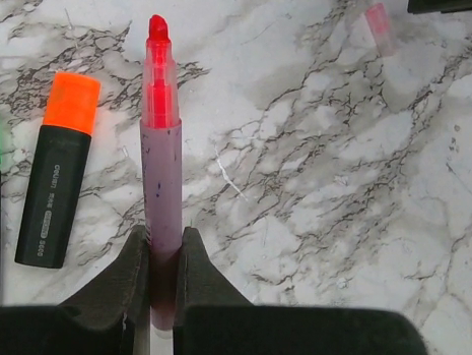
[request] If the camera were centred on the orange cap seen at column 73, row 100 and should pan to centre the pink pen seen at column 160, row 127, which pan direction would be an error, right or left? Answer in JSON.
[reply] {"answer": "left"}
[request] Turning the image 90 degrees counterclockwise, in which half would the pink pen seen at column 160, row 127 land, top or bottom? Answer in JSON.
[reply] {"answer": "bottom"}
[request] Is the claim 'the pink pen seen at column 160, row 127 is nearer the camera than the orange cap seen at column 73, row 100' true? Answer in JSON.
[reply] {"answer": "yes"}
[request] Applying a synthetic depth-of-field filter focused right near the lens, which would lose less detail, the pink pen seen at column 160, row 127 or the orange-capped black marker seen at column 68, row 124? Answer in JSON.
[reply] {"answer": "the pink pen"}
